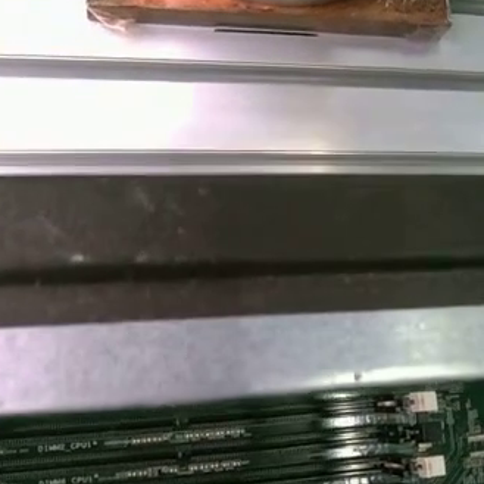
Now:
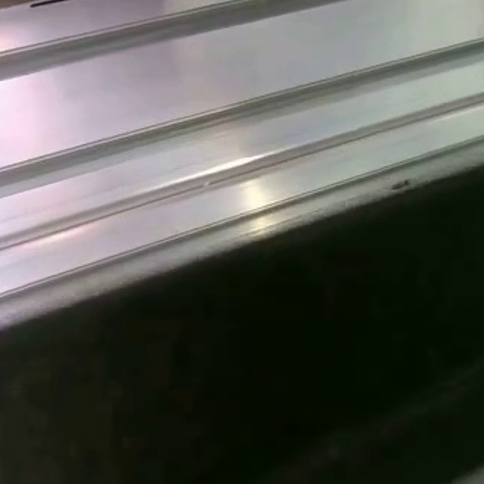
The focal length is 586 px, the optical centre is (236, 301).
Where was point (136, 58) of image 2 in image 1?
[285, 92]
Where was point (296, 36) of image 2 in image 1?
[421, 109]
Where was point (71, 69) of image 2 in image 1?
[231, 87]
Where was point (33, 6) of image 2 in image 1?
[216, 31]
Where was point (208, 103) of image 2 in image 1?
[332, 144]
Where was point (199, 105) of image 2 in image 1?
[325, 144]
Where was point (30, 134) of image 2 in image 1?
[184, 129]
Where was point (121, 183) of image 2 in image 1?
hidden
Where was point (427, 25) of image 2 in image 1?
out of view
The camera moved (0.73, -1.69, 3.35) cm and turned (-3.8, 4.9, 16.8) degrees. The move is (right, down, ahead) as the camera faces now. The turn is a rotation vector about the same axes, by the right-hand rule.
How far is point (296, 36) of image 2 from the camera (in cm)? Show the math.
Match in image 1: (421, 109)
Lens distortion: small
With the camera's turn undone = (421, 109) rotated by (3.8, -4.9, -16.8) degrees = (303, 31)
Disparity in x = 303 - 296 = 7 px, too small to triangulate
Estimated depth ≈ 22.5 cm
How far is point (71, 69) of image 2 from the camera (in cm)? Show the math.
Match in image 1: (231, 87)
Lens distortion: small
With the camera's turn undone = (231, 87) rotated by (3.8, -4.9, -16.8) degrees = (111, 59)
Disparity in x = 111 - 71 = 40 px
Pixels from centre = 111 - 236 = -125 px
Depth = (focal length * move right - pixels from centre * move ahead) / disparity = (586 * 0.73 - (-125) * 3.35) / 40 = (427.78 - (-418.75)) / 40 = 846.53 / 40 = 21.2 cm
